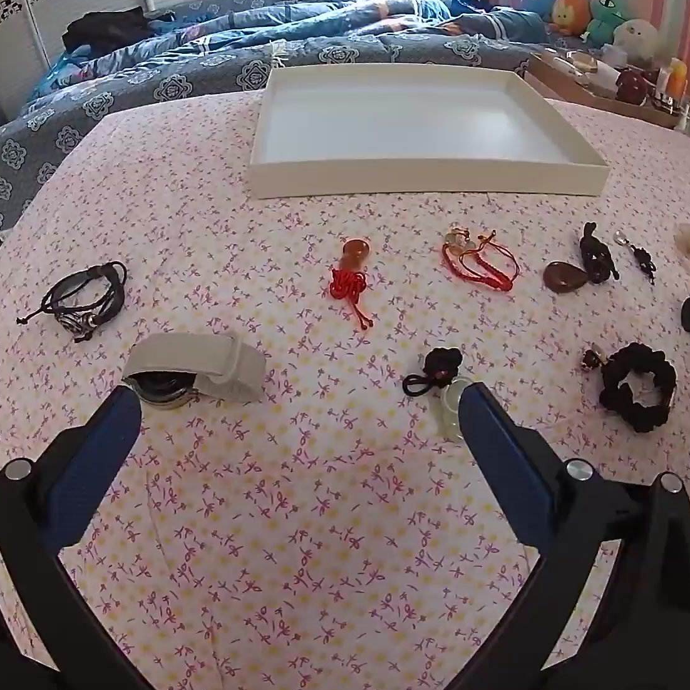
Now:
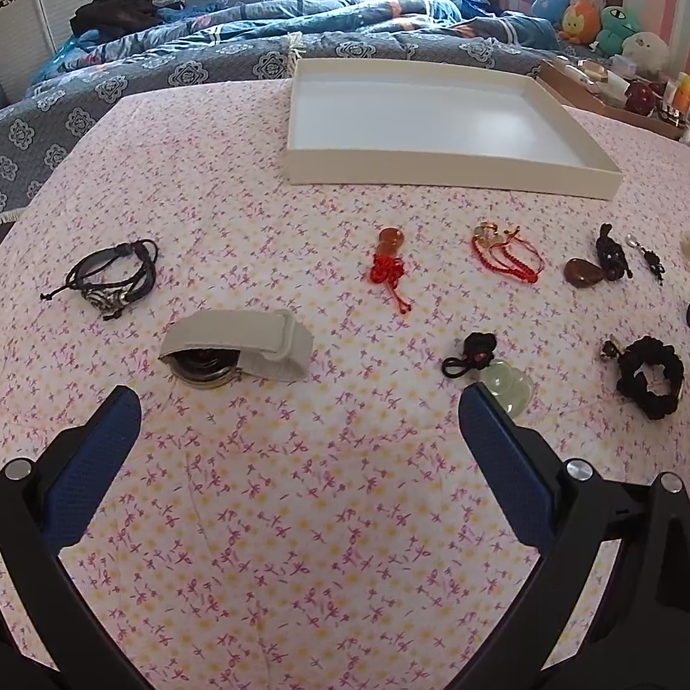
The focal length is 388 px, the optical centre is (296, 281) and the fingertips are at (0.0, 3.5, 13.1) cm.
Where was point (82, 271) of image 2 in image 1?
[57, 294]
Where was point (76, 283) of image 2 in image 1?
[51, 306]
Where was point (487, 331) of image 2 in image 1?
[452, 346]
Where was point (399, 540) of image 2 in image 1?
[351, 562]
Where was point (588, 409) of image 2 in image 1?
[566, 424]
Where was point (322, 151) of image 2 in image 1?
[289, 164]
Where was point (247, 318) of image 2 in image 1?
[199, 340]
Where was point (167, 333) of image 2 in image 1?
[131, 354]
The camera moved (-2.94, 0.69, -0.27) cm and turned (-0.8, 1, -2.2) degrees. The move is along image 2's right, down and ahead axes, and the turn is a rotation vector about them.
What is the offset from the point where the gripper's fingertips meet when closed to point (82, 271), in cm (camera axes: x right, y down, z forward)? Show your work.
Same point in image 1: (57, 294)
Lens distortion: too large to triangulate
Depth ≈ 25.6 cm
Right of the camera ≈ -15.9 cm
Down from the camera ≈ -0.7 cm
Offset = (right, down, depth) - fingertips = (-15.9, -0.7, 25.6) - (0.0, 3.5, 13.1) = (-15.9, -4.2, 12.5) cm
Would closing now pinch that exact spot? no
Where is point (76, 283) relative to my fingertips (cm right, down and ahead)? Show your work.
Same point in image 1: (51, 306)
Lens distortion: too large to triangulate
Depth ≈ 24.7 cm
Right of the camera ≈ -15.9 cm
Down from the camera ≈ 0.1 cm
Offset = (right, down, depth) - fingertips = (-15.9, 0.1, 24.7) - (0.0, 3.5, 13.1) = (-15.9, -3.4, 11.6) cm
Would closing now pinch that exact spot? no
